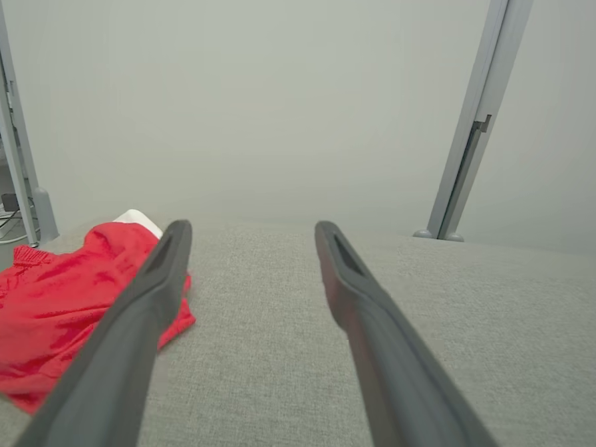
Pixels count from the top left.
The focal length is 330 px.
Where along the depth axis is point <285, 177>, counting from the camera in millimetres? Number only.
Answer: 740
Where along the depth axis is point <187, 194>, counting from the camera in millimetres? Number only.
Answer: 772
Where along the depth axis is point <73, 109>, counting from the camera in millimetres? Number only.
Answer: 692
Where along the depth axis is point <495, 191>, counting from the camera in millimetres? Number only.
Answer: 736
